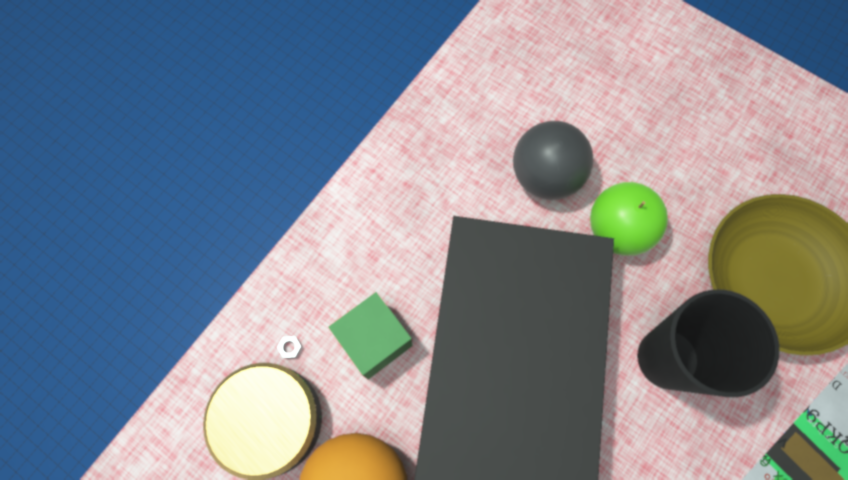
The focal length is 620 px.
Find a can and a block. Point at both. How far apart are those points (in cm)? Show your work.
Can: pixel (262, 421), depth ~ 45.8 cm
Block: pixel (371, 336), depth ~ 46.5 cm
Offset across the image ~ 10.2 cm
Depth offset = 46.5 - 45.8 = 0.7 cm
Total distance = sqrt(offset across the image**2 + depth offset**2) = sqrt(10.2**2 + 0.7**2) = 10.2 cm
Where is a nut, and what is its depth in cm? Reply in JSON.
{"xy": [285, 342], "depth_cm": 50.4}
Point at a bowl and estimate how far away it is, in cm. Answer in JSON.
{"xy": [787, 268], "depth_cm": 52.0}
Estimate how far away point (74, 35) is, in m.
1.472
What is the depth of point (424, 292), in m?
0.521
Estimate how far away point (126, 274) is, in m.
1.299
